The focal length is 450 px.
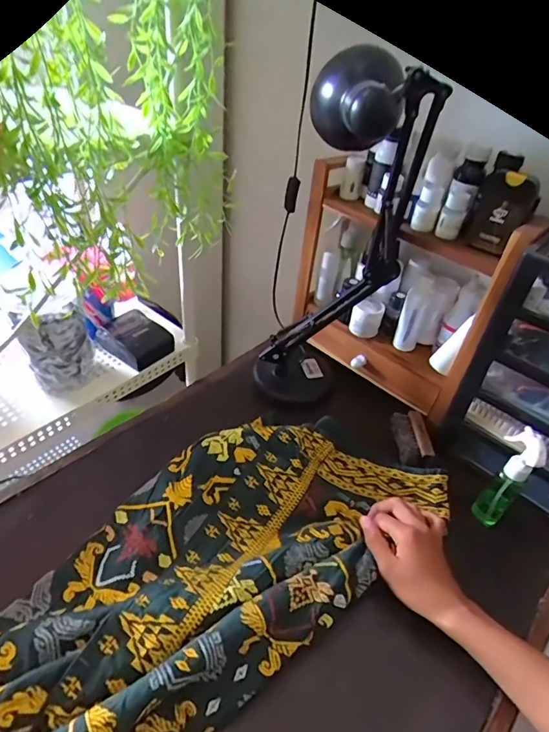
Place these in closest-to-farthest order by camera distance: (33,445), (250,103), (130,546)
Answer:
1. (130,546)
2. (250,103)
3. (33,445)

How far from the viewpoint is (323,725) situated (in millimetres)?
440

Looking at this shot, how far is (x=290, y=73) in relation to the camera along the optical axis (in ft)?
2.232

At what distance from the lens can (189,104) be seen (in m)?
0.491

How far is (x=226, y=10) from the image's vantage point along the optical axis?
29.85 inches

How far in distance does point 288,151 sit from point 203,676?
0.734 meters

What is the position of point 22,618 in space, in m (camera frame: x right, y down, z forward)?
(-0.268, 0.269, 0.477)

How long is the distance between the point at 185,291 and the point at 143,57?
0.297 m

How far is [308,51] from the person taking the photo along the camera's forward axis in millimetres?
647

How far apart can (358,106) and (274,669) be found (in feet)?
1.942

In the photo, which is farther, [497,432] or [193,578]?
[497,432]

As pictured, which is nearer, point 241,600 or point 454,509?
point 241,600

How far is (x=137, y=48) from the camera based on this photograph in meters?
0.440

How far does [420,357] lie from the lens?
2.312 feet

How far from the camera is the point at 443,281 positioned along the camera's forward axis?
693 mm

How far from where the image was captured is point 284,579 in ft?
1.653

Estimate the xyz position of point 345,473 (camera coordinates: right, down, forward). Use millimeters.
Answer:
(101, 154, 641)

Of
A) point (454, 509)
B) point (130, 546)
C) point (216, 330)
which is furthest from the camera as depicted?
point (216, 330)

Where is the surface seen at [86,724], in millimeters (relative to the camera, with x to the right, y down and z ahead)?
(-157, 299, 374)

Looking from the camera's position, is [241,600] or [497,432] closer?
[241,600]

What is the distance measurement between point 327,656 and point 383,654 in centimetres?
6.1

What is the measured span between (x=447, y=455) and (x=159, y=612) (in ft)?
1.583

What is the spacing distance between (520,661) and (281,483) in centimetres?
31.1
